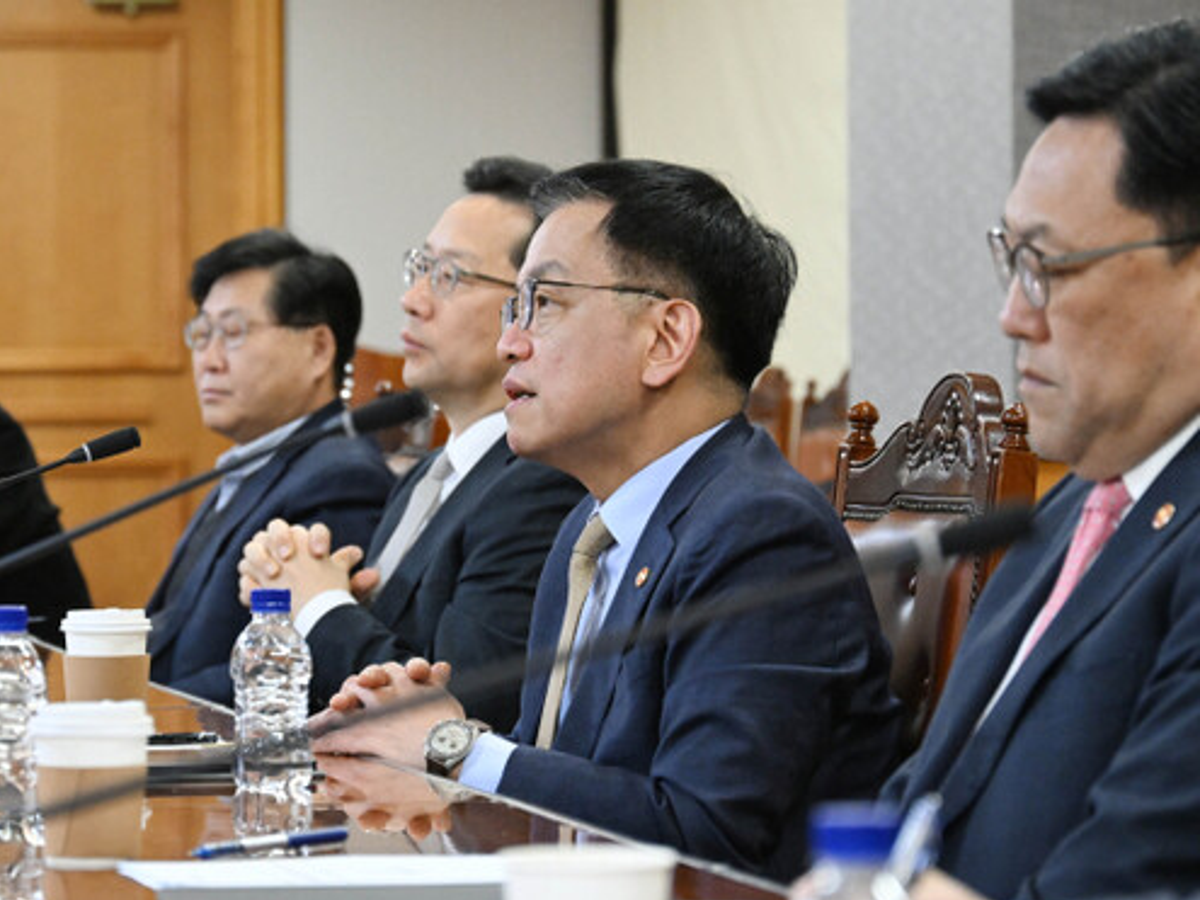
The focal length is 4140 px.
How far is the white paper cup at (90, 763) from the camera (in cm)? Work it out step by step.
Endpoints: (98, 701), (98, 859)
Real size: about 12.3 cm
Apparent size = 859 - 701 = 158 px
Distance = focal length * real size / apparent size = 4140 * 12.3 / 158 = 322.3 cm
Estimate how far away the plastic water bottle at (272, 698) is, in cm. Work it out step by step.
Endpoints: (269, 589), (275, 832)
Real size: about 22.5 cm
Apparent size = sqrt((275 - 269)^2 + (832 - 589)^2) = 243 px
Distance = focal length * real size / apparent size = 4140 * 22.5 / 243 = 383.3 cm
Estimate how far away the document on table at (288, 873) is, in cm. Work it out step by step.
Endpoints: (123, 876), (503, 869)
Real size: about 28.2 cm
Apparent size = sqrt((503 - 123)^2 + (876 - 869)^2) = 380 px
Distance = focal length * real size / apparent size = 4140 * 28.2 / 380 = 307.2 cm
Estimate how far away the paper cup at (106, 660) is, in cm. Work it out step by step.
Endpoints: (106, 608), (106, 701)
Real size: about 8.9 cm
Apparent size = 701 - 608 = 93 px
Distance = focal length * real size / apparent size = 4140 * 8.9 / 93 = 396.2 cm
